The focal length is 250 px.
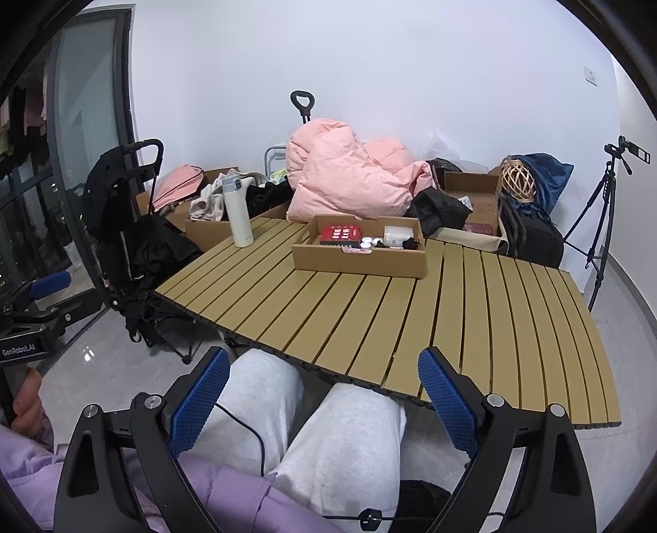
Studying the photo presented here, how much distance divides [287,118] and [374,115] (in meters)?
0.49

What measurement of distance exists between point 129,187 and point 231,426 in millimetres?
1131

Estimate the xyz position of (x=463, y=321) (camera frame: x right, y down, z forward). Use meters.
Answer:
(0.272, 0.085, 0.436)

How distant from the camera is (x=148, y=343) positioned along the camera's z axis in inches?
40.16

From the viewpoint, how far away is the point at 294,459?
0.27 m

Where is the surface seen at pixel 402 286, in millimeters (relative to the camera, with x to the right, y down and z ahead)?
(172, 18, 539)

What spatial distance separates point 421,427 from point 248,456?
25.48 inches

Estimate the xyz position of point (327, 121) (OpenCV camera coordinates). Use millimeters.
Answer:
(12, -645, 893)

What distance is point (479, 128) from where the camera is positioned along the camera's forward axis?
2.740 ft

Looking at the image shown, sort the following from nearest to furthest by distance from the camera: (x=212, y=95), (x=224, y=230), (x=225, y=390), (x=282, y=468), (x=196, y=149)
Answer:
(x=282, y=468)
(x=225, y=390)
(x=224, y=230)
(x=212, y=95)
(x=196, y=149)

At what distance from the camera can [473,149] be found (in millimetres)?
902

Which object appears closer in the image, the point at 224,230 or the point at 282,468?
the point at 282,468

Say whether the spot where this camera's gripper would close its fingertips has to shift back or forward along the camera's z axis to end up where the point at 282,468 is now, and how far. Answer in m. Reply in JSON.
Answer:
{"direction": "forward", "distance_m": 0.128}

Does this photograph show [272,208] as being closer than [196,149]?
Yes

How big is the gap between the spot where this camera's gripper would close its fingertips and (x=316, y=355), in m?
0.29

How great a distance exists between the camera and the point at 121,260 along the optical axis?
33.38 inches

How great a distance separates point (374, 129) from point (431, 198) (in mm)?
596

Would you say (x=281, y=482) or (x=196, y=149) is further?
(x=196, y=149)

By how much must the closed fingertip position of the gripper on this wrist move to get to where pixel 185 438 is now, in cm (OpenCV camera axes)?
(-4.9, 1.9, -6.5)

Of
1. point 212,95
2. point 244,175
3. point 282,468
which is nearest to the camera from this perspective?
point 282,468

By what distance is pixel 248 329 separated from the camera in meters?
0.47

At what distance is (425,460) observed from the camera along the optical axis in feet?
1.93

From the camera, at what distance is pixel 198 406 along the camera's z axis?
0.252 ft

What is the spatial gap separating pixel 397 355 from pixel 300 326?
0.18 m

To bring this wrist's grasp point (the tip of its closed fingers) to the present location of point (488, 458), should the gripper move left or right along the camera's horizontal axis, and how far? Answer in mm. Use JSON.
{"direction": "right", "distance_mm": 43}

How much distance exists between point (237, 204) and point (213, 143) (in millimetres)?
1166

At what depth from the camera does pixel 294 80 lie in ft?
3.41
